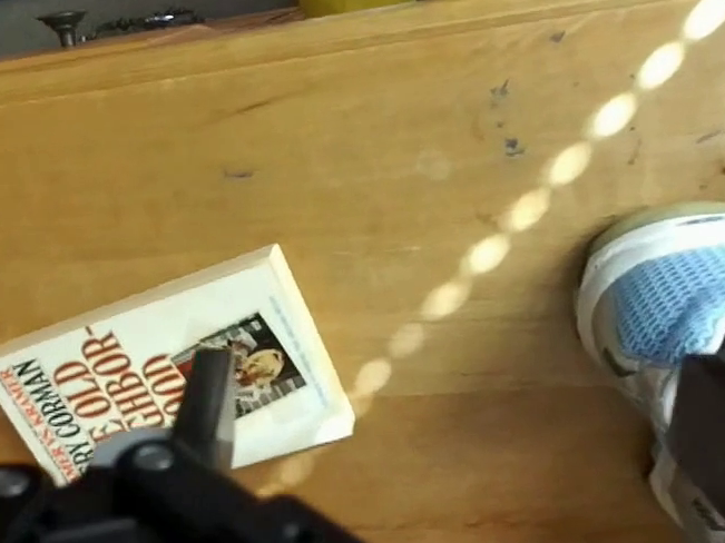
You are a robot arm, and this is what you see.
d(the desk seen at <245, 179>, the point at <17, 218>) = 0.126m
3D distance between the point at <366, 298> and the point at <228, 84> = 0.125m
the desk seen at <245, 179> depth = 0.396m
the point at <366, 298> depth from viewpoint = 0.413m
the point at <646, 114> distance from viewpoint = 0.371m
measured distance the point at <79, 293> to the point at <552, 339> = 0.247m
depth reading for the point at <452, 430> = 0.436m
